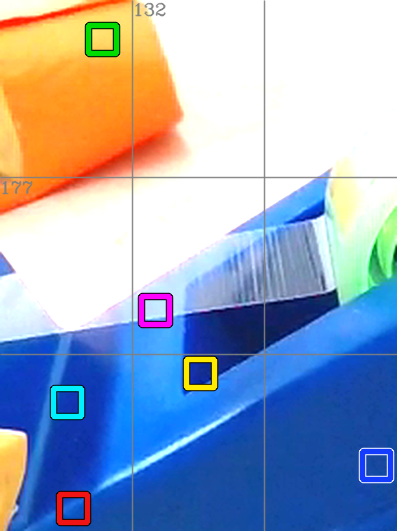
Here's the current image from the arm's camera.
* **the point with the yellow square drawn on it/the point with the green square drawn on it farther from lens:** the point with the green square drawn on it
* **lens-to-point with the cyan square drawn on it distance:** 12.7 cm
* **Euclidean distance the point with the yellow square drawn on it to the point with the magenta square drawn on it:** 2.1 cm
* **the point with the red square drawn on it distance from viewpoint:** 10.5 cm
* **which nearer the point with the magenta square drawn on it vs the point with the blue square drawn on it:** the point with the blue square drawn on it
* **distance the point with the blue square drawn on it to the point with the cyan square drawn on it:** 5.3 cm
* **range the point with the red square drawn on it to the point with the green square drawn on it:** 22.5 cm
